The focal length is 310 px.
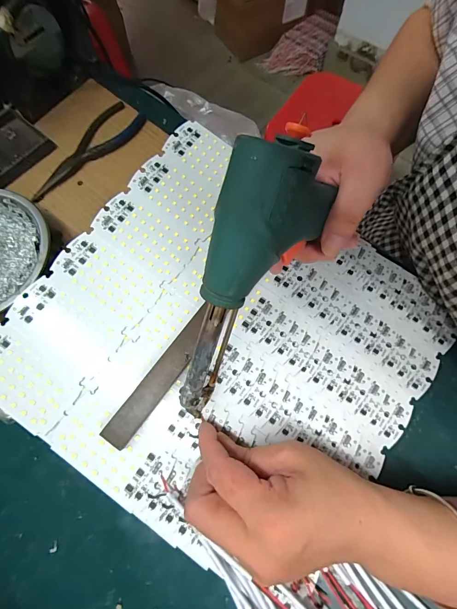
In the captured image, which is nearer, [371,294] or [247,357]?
[247,357]

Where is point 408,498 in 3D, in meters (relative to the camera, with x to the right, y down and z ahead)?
(0.118, 0.127, 0.201)

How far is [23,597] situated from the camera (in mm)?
231

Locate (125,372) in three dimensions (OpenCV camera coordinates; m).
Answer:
(-0.082, 0.054, 0.244)

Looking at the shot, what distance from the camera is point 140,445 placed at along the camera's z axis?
0.761 ft

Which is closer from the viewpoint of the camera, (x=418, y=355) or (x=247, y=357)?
(x=247, y=357)

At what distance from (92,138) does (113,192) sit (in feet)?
0.249

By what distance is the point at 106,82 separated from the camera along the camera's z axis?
1.224ft

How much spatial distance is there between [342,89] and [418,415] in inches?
31.12

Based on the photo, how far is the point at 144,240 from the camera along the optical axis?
27.1 centimetres

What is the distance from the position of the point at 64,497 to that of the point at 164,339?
6.07 inches

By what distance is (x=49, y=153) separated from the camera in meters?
0.348

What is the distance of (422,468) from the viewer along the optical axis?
25.7 cm

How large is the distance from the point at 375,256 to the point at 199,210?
0.565 ft

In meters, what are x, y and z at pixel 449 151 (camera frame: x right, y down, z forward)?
(0.144, -0.100, 0.200)

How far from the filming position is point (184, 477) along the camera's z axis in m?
0.230

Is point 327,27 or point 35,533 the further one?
point 327,27

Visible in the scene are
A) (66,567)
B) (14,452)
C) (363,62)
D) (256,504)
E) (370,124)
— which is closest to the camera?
(256,504)

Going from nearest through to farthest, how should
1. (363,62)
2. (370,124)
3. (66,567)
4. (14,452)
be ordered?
(370,124) → (66,567) → (14,452) → (363,62)

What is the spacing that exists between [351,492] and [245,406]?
0.301 feet

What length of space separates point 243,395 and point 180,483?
80 mm

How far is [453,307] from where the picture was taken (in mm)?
236

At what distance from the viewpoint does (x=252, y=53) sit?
136.4cm
